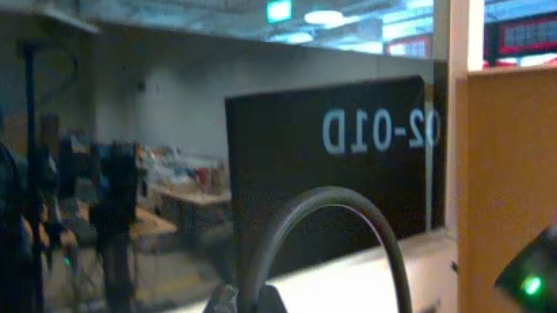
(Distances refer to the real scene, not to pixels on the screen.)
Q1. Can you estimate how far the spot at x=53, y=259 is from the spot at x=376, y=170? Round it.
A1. 67 centimetres

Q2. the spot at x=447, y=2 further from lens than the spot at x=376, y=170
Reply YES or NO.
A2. YES

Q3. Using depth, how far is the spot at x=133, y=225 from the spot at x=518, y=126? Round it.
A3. 85 centimetres

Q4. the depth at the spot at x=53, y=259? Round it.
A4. 59 centimetres

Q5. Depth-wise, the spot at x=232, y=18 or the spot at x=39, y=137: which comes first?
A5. the spot at x=39, y=137

